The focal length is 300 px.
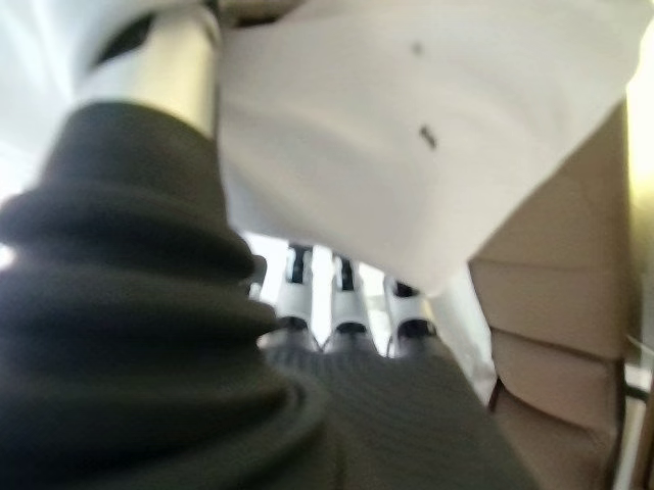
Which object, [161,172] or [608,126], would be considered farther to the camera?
[608,126]

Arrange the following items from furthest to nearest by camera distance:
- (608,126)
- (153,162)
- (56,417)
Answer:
(608,126) → (153,162) → (56,417)

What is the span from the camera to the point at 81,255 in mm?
49

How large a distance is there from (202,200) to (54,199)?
0.076 ft

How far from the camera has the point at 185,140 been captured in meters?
0.064

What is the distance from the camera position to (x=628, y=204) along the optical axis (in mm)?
284

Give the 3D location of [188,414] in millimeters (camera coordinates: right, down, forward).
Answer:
(-17, 25, 47)

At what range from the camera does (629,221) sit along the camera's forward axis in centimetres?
29.9

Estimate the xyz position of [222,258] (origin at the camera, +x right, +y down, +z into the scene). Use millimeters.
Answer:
(-15, 2, 60)

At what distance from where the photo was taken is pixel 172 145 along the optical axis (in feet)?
0.203

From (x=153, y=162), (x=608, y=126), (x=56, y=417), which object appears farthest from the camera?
(x=608, y=126)

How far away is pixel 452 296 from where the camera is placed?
1.451 feet

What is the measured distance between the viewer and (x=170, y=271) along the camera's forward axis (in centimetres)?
5.5

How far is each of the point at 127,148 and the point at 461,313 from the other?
507mm

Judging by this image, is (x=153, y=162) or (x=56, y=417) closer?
(x=56, y=417)

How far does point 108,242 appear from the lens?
51 millimetres

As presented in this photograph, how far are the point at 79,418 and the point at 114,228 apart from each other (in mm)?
27

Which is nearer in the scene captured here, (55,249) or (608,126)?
(55,249)

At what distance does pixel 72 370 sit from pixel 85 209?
2.4cm

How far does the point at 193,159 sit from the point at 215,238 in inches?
0.73

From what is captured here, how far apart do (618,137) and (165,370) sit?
0.363 meters

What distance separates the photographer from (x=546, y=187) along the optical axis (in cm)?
29.3

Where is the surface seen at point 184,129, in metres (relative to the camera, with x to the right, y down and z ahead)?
(-0.025, -0.026, 0.065)
